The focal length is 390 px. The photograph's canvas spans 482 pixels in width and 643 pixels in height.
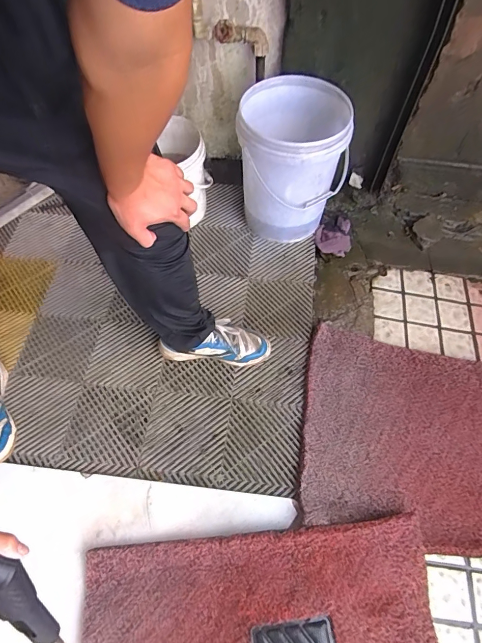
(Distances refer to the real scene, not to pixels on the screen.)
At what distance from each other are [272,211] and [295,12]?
49.8 centimetres

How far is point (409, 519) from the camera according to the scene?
86.8 centimetres

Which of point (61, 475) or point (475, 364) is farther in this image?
point (475, 364)

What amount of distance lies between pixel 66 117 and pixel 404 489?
1019mm

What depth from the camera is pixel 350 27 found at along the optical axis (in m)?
1.113

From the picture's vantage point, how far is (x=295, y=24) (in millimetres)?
1122

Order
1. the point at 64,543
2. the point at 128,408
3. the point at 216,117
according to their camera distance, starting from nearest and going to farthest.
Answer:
1. the point at 64,543
2. the point at 128,408
3. the point at 216,117

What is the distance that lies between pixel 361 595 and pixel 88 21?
1.007 metres

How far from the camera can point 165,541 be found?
78.3cm

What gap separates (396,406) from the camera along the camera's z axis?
105.1cm

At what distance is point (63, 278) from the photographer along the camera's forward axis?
4.063 ft

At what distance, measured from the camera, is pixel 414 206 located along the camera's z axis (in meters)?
1.515

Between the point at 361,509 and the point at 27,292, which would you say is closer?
the point at 361,509

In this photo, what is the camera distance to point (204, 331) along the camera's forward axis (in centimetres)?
95.8

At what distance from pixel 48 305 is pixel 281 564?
3.159 ft

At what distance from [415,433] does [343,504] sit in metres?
0.304

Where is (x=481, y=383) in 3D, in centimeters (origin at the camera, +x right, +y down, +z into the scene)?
(71.7, 18.8, 114.0)

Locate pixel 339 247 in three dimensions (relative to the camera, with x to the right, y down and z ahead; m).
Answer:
(0.326, -0.238, 1.306)

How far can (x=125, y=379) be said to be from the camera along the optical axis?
103.9cm

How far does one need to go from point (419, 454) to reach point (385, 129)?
1.028 m

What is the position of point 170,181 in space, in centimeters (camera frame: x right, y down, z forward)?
(-10.5, -20.7, 60.0)

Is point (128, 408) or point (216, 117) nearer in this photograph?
point (128, 408)

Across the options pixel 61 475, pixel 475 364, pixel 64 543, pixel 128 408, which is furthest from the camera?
pixel 475 364
